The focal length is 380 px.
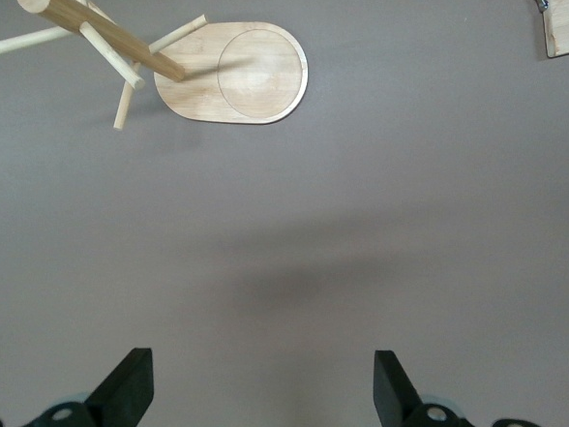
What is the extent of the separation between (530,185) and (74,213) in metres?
0.689

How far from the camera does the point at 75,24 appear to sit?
0.932 ft

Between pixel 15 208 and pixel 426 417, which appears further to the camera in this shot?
pixel 15 208

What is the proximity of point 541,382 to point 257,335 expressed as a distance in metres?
0.461

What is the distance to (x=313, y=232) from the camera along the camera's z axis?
570 millimetres

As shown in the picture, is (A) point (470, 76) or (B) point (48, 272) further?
(B) point (48, 272)

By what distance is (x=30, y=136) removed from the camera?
57.1 centimetres

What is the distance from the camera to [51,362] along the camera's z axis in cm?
64.3

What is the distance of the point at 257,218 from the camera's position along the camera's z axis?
22.49 inches

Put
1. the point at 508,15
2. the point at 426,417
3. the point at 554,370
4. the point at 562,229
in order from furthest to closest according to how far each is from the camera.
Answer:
the point at 554,370
the point at 562,229
the point at 508,15
the point at 426,417

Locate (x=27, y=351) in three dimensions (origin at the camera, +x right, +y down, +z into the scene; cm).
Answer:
(-44.1, 23.8, 64.1)

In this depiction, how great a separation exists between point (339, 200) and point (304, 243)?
3.29 inches

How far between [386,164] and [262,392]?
0.424 m

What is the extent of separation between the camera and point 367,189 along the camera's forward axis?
552 mm

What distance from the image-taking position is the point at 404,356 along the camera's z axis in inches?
23.51

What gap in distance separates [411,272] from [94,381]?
564 mm

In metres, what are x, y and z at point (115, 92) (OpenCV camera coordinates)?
(-0.248, -0.178, 0.551)

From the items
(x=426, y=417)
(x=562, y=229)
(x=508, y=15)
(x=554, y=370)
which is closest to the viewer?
(x=426, y=417)

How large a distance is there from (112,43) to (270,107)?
23.6 centimetres

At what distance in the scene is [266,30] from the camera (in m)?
0.513

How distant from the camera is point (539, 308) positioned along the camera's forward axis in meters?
0.567

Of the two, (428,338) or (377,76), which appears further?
(428,338)

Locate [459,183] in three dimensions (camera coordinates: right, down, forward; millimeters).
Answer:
(254, -44, 541)
